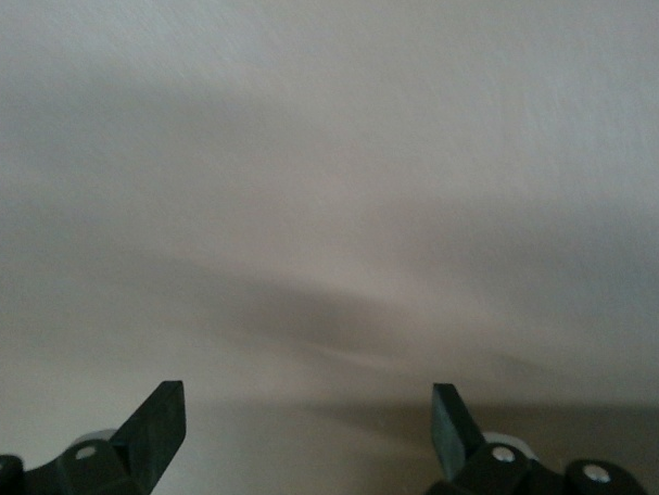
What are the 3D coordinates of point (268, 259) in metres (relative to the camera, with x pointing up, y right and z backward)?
(-0.006, -0.028, -0.196)

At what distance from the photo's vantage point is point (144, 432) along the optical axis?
120mm

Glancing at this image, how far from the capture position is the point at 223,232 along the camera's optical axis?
19.4 centimetres

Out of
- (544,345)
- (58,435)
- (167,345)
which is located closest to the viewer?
(544,345)

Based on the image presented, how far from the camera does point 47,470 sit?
0.10 metres

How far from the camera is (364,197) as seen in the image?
0.601 feet

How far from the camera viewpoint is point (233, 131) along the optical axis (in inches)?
7.13

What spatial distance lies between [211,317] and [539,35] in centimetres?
18.7

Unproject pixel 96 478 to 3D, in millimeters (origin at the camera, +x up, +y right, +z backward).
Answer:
(-52, -53, -95)

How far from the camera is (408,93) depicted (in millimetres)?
170

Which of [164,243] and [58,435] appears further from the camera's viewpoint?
[58,435]

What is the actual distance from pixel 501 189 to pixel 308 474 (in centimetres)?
17.8

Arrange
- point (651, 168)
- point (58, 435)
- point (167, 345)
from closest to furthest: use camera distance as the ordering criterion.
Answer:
point (651, 168) → point (167, 345) → point (58, 435)

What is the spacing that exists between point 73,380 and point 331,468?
14.7 centimetres

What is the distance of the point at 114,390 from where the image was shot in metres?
0.23

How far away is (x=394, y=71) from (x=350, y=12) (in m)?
0.03

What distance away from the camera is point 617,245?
7.01 inches

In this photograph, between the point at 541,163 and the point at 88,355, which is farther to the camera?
the point at 88,355

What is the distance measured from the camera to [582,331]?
19.0 centimetres

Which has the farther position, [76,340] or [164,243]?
[76,340]

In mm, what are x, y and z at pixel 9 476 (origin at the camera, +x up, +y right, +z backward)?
(-52, -73, -97)

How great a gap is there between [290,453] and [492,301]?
133 millimetres

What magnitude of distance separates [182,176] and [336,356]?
0.364ft
